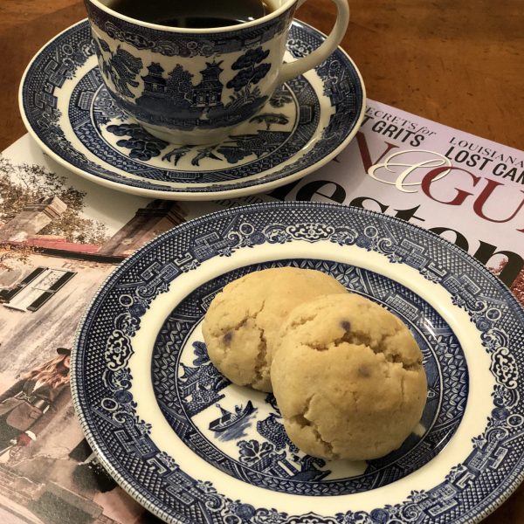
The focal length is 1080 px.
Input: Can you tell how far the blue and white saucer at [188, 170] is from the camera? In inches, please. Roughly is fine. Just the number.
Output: 18
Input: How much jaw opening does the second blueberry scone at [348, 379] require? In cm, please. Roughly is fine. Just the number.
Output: 5
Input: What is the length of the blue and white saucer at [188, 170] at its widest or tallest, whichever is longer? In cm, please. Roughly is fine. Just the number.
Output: 15
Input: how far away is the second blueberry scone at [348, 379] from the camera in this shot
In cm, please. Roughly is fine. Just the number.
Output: 34
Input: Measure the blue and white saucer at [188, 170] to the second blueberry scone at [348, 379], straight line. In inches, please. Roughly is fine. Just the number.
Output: 6
